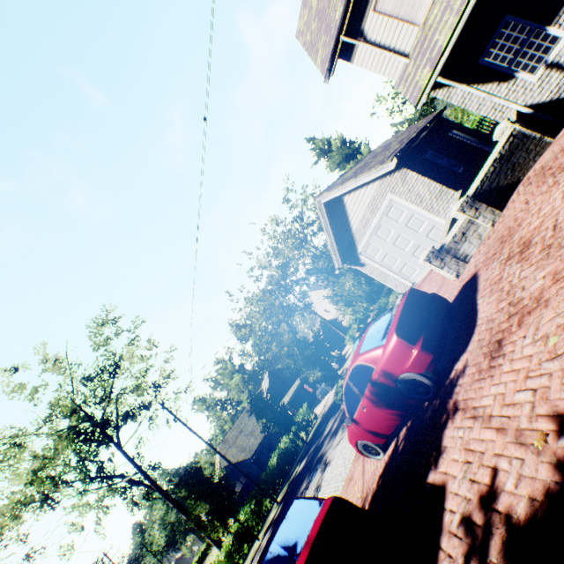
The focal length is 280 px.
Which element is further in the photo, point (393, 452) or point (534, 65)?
point (534, 65)

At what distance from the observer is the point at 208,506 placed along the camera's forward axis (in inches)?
742

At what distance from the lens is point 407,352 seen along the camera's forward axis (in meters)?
4.97

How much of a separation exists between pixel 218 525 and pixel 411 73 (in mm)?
26240

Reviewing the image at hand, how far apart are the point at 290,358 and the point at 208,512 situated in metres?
12.4

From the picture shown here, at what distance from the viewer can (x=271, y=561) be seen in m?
3.86

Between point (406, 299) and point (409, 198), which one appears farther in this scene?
point (409, 198)

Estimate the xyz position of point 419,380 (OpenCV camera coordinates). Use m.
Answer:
(2.48, 1.78, 5.11)

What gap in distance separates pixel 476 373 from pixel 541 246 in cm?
206

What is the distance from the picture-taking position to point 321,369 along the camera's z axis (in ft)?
55.9

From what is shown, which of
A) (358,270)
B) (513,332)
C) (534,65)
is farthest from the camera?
(358,270)

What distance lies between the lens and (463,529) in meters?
2.85

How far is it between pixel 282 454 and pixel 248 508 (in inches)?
183

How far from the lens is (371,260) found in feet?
45.2

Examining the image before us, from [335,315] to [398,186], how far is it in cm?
5684

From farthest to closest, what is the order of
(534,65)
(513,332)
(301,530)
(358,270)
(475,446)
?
(358,270) > (534,65) > (301,530) > (513,332) > (475,446)

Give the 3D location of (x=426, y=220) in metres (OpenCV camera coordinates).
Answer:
(5.81, -2.47, 11.38)

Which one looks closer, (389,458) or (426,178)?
(389,458)

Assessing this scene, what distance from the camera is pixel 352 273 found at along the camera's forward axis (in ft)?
72.4

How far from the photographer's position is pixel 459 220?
6.80 metres

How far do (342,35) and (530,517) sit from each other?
1202 cm

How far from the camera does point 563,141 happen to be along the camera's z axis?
5.64 m

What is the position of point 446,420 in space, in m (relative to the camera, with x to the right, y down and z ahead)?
(2.50, 2.11, 4.29)
